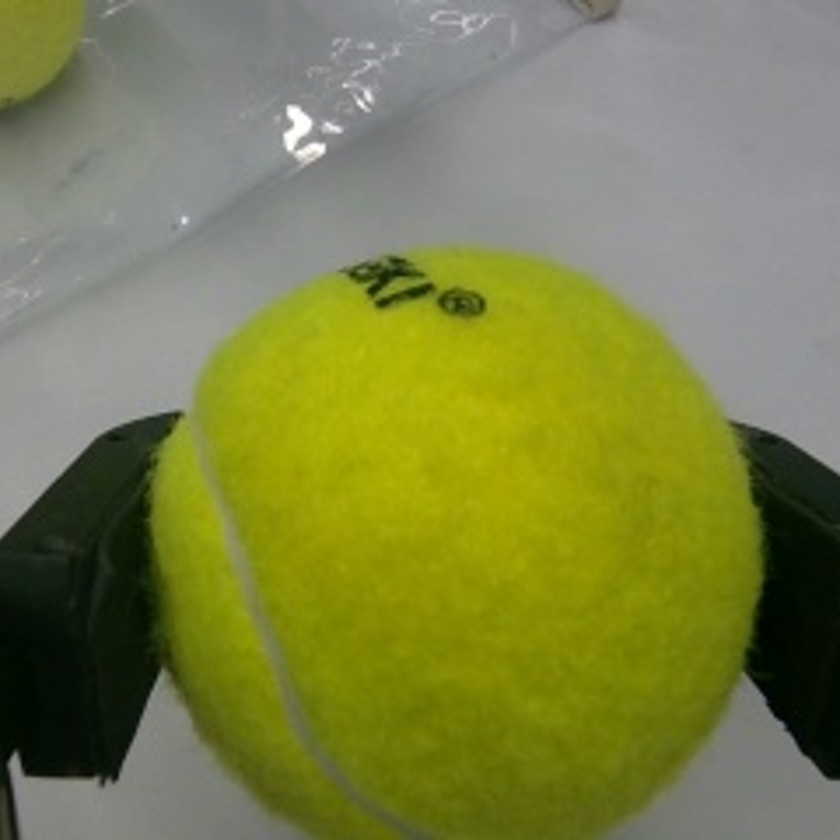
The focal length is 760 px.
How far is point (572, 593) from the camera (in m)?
0.06
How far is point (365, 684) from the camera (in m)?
0.06
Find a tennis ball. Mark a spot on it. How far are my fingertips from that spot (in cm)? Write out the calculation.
Where the fingertips would meet: pixel (429, 463), depth ≈ 11.2 cm
Tennis ball: pixel (456, 530), depth ≈ 6.1 cm
Ahead = object depth - fingertip depth = 6.1 - 11.2 = -5.1 cm
Right of the fingertips ≈ -0.2 cm
Down from the fingertips ≈ 0.2 cm
Distance = √(ahead² + right² + down²) = √((-5.1)² + (-0.2)² + 0.2²) = 5.1 cm
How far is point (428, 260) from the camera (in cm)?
7.7
